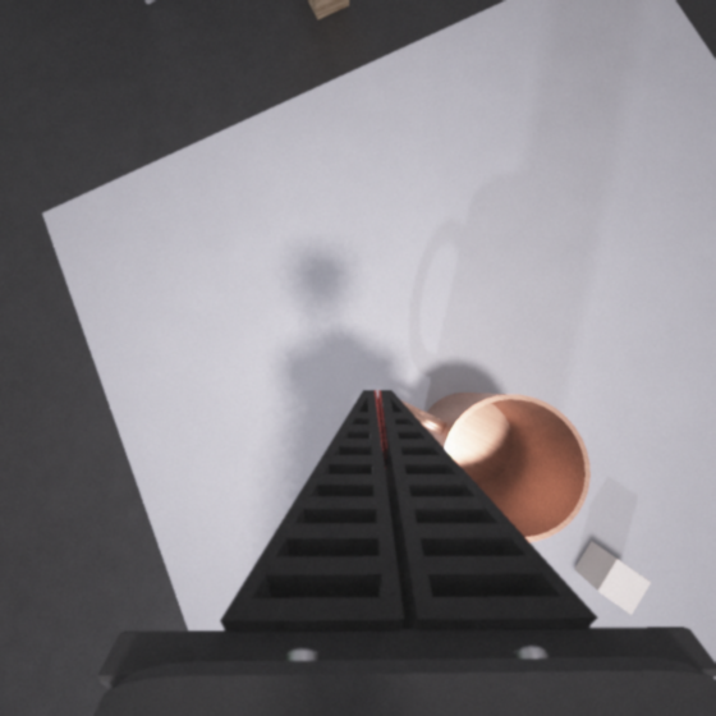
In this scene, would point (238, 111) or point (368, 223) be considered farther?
point (238, 111)

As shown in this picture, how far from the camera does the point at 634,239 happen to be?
301 millimetres

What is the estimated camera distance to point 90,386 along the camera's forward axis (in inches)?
36.99

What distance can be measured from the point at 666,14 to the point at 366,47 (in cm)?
99.7

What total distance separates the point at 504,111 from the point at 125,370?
18.65 inches

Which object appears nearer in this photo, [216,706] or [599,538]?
[216,706]

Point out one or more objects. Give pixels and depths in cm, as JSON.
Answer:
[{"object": "mug", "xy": [515, 455], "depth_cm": 27.4}, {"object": "cube", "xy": [611, 577], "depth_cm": 24.5}]

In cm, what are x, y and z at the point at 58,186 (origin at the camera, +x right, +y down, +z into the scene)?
(-99.1, -56.8, 101.3)

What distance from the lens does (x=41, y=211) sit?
1007mm

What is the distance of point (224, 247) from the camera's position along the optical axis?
32.0 cm

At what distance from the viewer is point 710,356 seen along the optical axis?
28.6 centimetres

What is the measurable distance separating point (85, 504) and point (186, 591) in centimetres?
91.6

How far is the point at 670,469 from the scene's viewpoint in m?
0.278

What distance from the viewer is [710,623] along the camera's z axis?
0.868 ft

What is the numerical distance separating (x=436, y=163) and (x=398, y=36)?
109.9cm

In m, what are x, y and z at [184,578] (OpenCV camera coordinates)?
(-0.164, 0.208, 0.289)

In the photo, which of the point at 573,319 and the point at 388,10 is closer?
the point at 573,319

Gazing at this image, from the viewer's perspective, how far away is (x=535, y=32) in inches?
12.90
